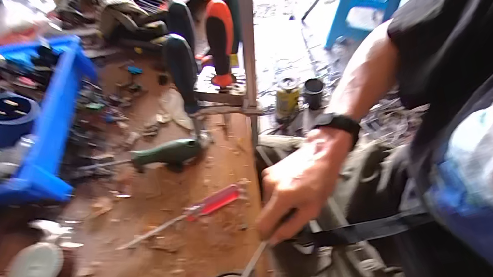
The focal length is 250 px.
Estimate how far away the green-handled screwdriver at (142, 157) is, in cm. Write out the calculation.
Edge pixels: (78, 170), (201, 146)
Real span across the line of sight: about 19.4 cm
Apparent span = sqrt((201 - 78)^2 + (170 - 146)^2) = 125 px
Distance from the camera = focal length * real span / apparent span = 250 * 19.4 / 125 = 38.8 cm
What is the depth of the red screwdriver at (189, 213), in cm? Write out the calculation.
Edge pixels: (117, 250), (243, 187)
Real span across the line of sight: about 19.5 cm
Apparent span = sqrt((243 - 117)^2 + (250 - 187)^2) = 141 px
Distance from the camera = focal length * real span / apparent span = 250 * 19.5 / 141 = 34.6 cm
